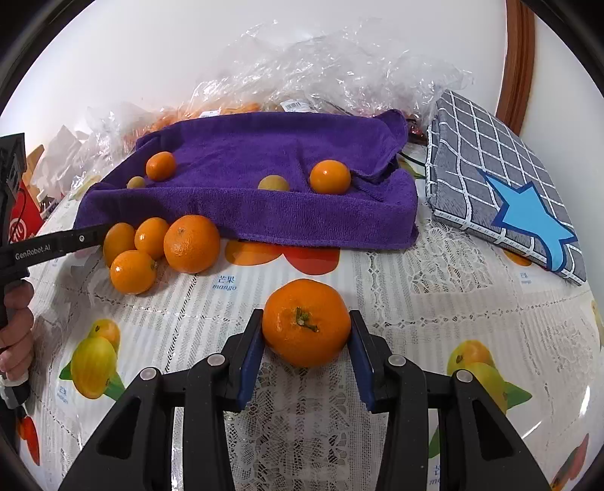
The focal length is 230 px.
In the real world, how wide is the large orange located at x=305, y=319, in cm?

4.0

Which has the larger distance to the camera, the large orange located at x=305, y=319 or the purple towel located at x=223, y=156?

purple towel

What's the distance between the large orange located at x=305, y=319 and the purple towel located at x=223, y=156, in cm?

24.6

